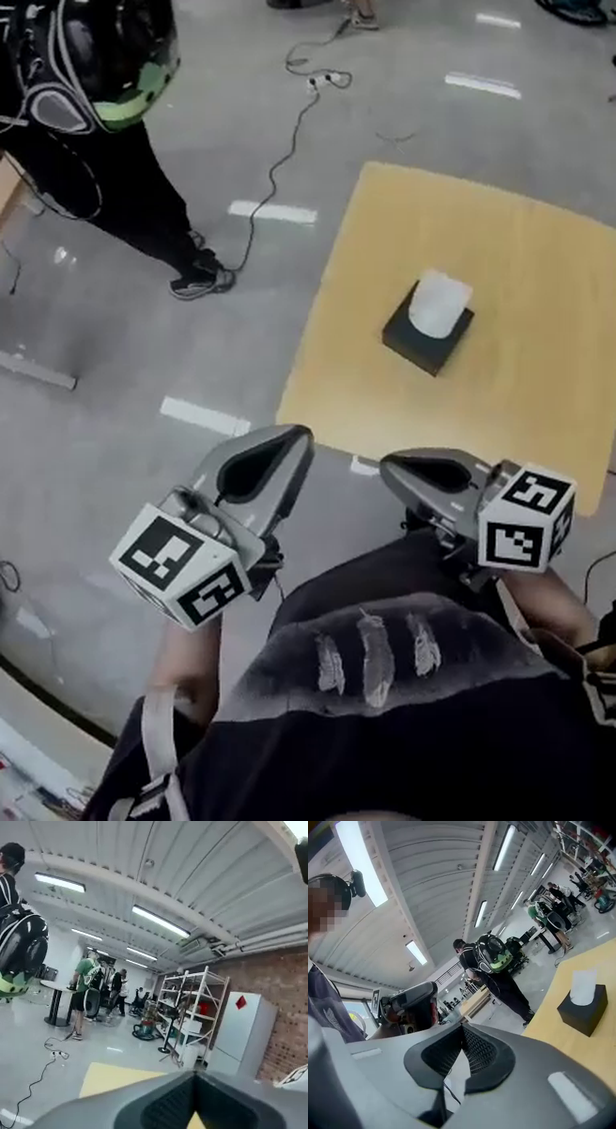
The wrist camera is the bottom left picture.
Q: what depth is the table seen at (111, 1078) at
[A] 52 centimetres
[B] 138 centimetres
[C] 84 centimetres
A: A
Q: whats closer to the camera the spot at (200, 931) or the spot at (72, 992)
[A] the spot at (200, 931)
[B] the spot at (72, 992)
A: B
Q: Does the spot at (133, 1031) lie farther from the camera than the spot at (280, 999)?
[A] Yes
[B] No
A: A
Q: depth from camera for the spot at (248, 970)
[A] 123 centimetres
[B] 427 centimetres
[C] 796 centimetres
[D] 229 centimetres
A: D
Q: I'd like to know the distance between the table seen at (111, 1078) and the spot at (133, 1031).
[A] 157 centimetres
[B] 302 centimetres
A: B
Q: The spot at (168, 911) vs the spot at (258, 1004): is the first one nearer the camera?
[A] No
[B] Yes
A: A
Q: Any idea how far the spot at (280, 999) is from the spot at (248, 970)?
[A] 51 centimetres
[B] 93 centimetres
A: B
